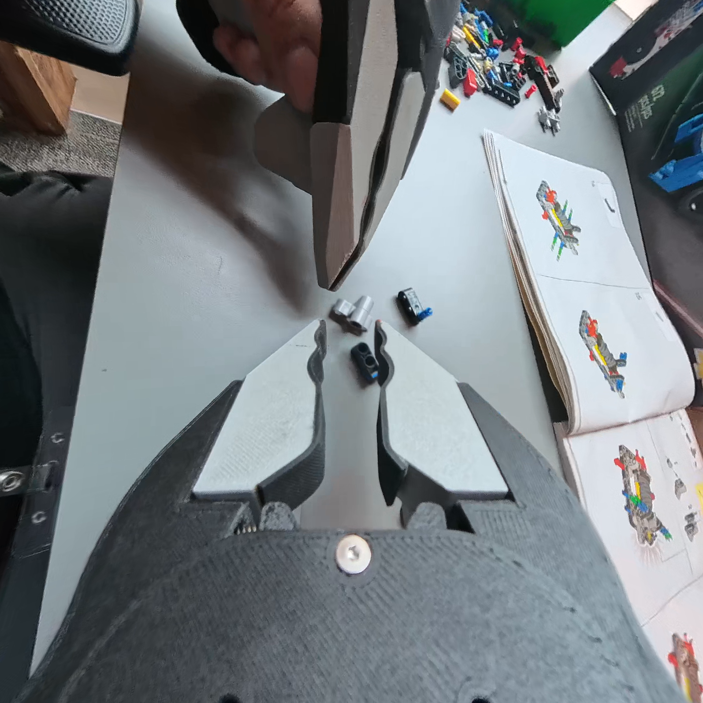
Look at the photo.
Distance of the surface at <36, 551> relative to the surface at <388, 73>? Roughly is fine.
The distance is about 29 cm.
Is it more than 2.2 cm from the camera to the surface at <171, 568>?
Yes.
So how far is the surface at <132, 207> from the surface at <663, 452>? Roughly is fine.
Approximately 42 cm.
Which has the larger distance to the camera, the surface at <388, 73> or the surface at <461, 240>?
That's the surface at <461, 240>.
